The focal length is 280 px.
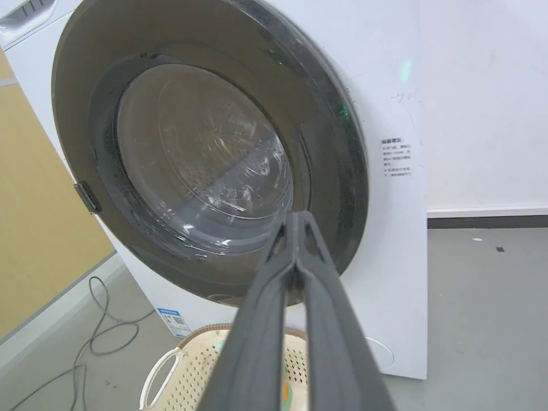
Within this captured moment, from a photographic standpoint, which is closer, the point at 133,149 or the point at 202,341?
the point at 133,149

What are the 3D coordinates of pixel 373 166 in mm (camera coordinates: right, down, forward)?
(117, -46, 322)

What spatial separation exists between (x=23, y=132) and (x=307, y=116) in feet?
3.56

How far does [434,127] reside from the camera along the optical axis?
73.7 cm

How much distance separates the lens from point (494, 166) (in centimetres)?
72.7

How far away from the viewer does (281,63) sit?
0.26 metres

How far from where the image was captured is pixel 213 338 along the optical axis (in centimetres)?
59.7

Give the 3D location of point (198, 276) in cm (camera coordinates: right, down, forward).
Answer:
(-13.8, 13.0, 52.0)

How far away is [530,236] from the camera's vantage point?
2.423ft

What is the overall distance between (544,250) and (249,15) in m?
0.91

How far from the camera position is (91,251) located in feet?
3.71

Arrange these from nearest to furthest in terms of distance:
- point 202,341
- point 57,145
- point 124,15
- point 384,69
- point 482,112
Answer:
point 384,69
point 124,15
point 57,145
point 202,341
point 482,112

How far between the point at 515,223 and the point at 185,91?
3.082ft

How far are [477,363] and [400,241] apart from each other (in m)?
0.39

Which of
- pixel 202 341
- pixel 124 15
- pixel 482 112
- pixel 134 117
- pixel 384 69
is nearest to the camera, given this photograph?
pixel 384 69

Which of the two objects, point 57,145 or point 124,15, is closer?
point 124,15

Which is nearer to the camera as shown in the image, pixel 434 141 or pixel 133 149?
pixel 133 149

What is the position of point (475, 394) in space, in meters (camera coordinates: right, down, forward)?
(0.365, 0.344, 0.474)

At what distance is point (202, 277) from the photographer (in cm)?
51.7

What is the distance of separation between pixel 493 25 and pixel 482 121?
0.22 meters

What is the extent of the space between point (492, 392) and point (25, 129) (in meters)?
1.43

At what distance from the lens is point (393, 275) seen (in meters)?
0.40

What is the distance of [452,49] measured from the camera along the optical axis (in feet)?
2.10
